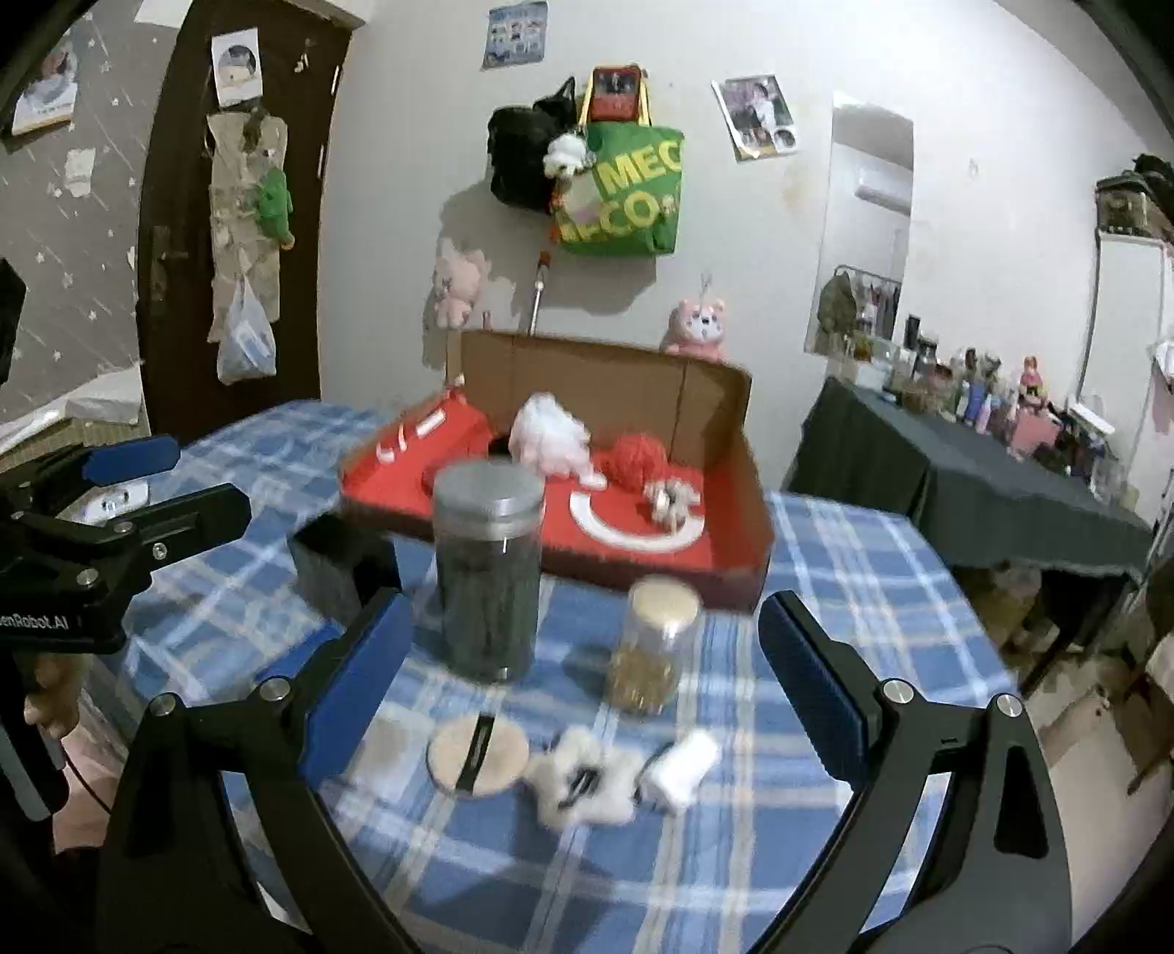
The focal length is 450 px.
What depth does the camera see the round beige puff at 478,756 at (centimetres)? 19.0 centimetres
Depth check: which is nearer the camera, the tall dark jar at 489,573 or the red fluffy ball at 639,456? The tall dark jar
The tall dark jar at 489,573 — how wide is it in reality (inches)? 2.2 inches
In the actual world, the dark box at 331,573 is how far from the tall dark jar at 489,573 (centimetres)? 11.3 centimetres
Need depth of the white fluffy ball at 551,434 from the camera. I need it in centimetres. 47.0 centimetres
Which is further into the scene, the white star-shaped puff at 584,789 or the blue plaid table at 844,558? The blue plaid table
